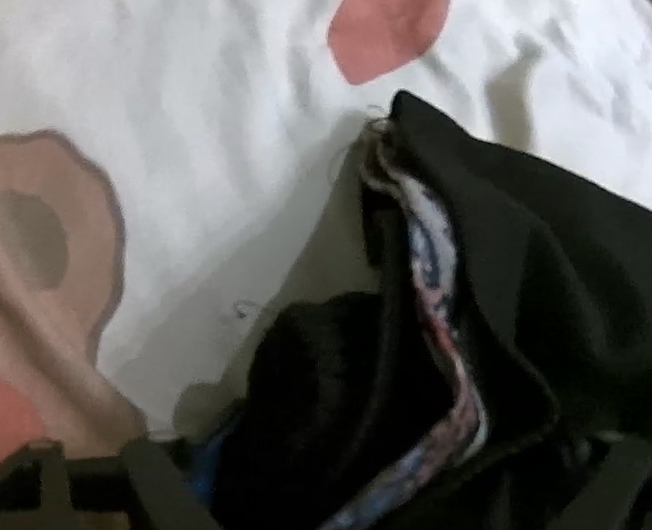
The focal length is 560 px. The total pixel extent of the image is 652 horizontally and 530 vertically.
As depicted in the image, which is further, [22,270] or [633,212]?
[633,212]

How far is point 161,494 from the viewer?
0.262 ft

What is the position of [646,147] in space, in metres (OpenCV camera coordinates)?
(0.159, -0.061, 0.242)

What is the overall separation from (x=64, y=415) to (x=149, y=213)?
6.4 centimetres

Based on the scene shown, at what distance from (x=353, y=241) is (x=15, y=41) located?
0.14 metres

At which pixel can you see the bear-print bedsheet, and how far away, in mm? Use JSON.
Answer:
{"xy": [128, 49], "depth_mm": 180}

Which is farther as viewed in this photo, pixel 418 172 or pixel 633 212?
pixel 633 212

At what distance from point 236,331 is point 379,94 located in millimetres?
105

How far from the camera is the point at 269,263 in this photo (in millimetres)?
167

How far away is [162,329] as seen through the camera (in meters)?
0.15

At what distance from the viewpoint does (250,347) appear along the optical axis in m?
0.16

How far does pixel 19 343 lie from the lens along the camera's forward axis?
5.32 inches

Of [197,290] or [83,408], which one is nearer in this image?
[83,408]

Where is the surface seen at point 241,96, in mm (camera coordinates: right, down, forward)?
(-30, -58, 186)

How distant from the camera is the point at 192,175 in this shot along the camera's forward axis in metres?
0.17

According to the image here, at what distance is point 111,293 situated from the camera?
0.15 meters

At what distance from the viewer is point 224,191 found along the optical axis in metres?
0.17
